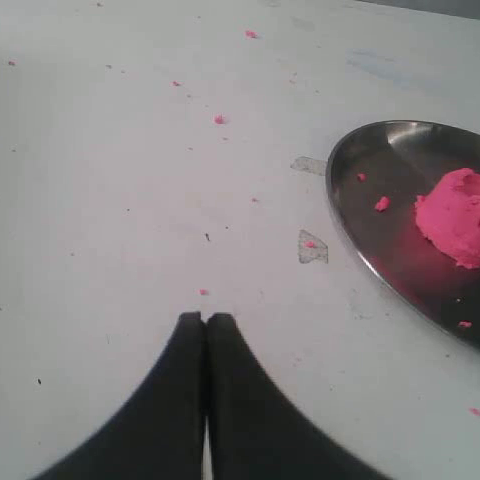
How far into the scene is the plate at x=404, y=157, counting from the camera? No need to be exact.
0.43 m.
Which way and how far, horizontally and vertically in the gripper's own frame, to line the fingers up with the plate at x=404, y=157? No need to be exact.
0.18 m to the right / 0.03 m down.
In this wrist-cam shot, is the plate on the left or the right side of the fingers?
Right.
